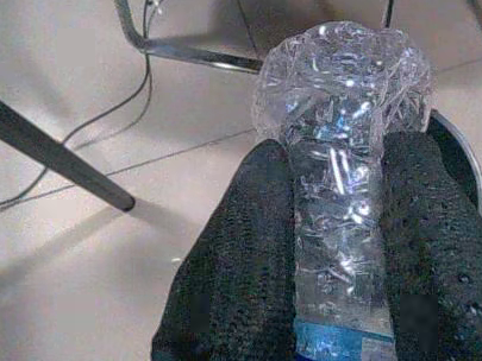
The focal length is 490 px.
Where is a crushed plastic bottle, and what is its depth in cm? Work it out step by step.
Pixel: (342, 84)
Endpoints: (300, 351), (355, 23)
Span in the image = sqrt((355 - 300)**2 + (351 - 23)**2) = 333 px
True span ~ 7.3 cm
Distance from the camera = focal length * true span / span in the image = 490 * 7.3 / 333 = 10.7 cm
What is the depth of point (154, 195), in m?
0.784
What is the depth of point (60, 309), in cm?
71.8
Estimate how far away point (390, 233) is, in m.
0.080
